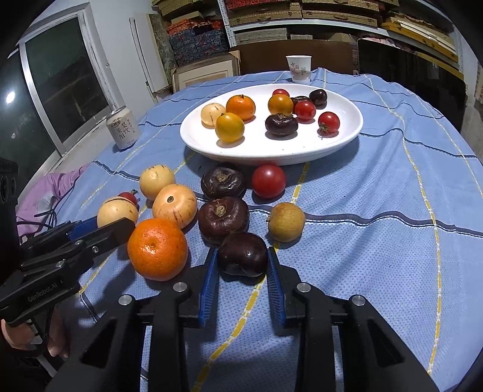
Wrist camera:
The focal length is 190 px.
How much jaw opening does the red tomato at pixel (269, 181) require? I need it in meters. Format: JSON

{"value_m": 0.030}

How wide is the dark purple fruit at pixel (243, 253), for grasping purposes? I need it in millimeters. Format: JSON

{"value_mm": 31}

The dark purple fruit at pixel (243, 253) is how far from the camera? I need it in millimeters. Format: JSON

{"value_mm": 108}

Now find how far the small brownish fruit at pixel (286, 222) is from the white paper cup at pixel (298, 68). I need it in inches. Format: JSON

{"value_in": 19.3}

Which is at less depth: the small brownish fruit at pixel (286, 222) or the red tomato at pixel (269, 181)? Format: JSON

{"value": "small brownish fruit"}

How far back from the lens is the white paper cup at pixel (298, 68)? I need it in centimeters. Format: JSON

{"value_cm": 39.4}

